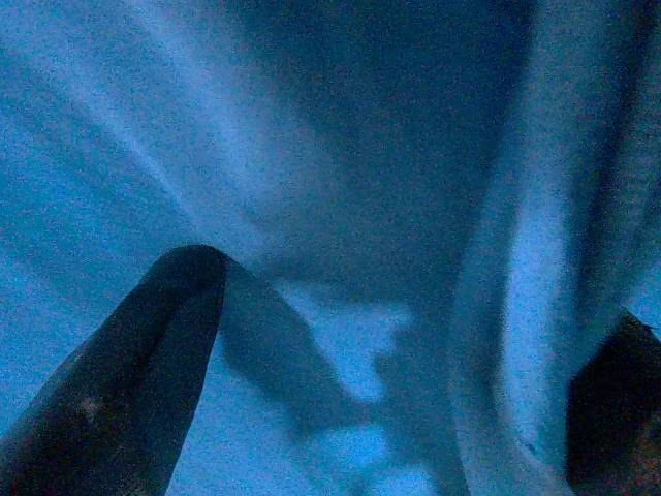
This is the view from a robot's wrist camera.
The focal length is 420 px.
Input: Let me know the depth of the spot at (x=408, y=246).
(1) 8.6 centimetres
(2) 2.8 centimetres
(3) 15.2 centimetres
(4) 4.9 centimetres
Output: 1
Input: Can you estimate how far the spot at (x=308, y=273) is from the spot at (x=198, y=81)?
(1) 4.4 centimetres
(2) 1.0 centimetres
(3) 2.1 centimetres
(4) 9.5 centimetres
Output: 1
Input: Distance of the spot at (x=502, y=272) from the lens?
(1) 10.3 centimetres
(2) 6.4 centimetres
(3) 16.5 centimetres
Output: 2
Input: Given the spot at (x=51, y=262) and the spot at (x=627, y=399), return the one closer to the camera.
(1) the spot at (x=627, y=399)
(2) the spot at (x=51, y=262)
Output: 1
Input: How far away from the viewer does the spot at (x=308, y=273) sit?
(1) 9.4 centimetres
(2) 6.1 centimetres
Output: 1
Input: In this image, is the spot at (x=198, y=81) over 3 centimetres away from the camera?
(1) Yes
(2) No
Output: 1
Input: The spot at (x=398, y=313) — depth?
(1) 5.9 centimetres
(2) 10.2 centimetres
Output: 2
